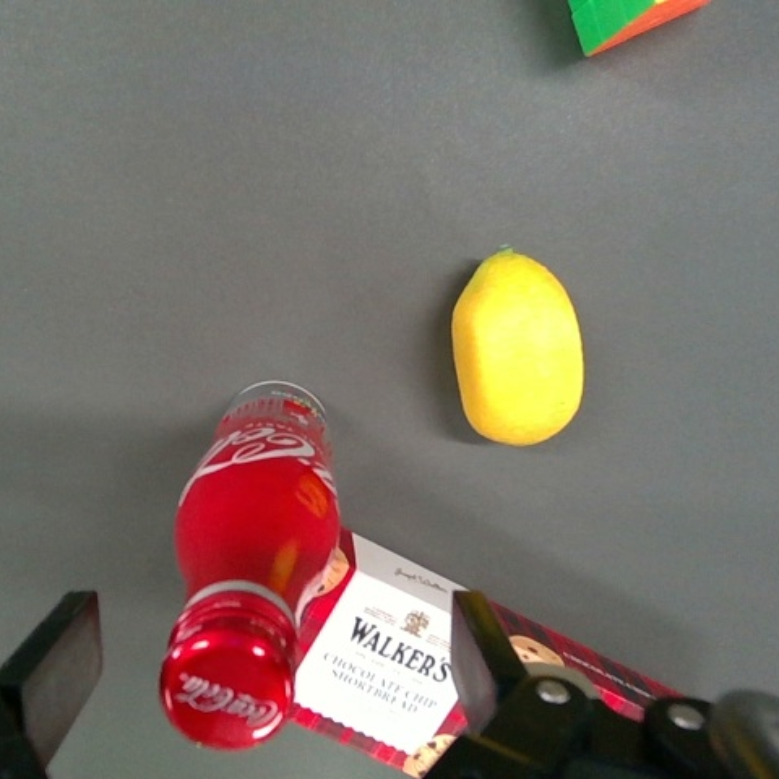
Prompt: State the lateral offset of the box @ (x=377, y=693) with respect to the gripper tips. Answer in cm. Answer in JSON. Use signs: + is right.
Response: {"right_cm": 4.1}

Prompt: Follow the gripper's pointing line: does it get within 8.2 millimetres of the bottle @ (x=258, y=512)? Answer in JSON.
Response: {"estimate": false}

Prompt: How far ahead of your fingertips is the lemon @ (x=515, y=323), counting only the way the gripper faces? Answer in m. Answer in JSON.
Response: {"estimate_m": 0.104}

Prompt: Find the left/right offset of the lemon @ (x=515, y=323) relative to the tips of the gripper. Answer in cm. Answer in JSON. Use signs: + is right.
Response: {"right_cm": 9.2}

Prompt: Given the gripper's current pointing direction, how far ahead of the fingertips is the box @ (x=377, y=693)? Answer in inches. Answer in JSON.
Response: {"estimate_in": 4.8}

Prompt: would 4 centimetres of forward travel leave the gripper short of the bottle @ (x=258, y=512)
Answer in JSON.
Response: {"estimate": false}

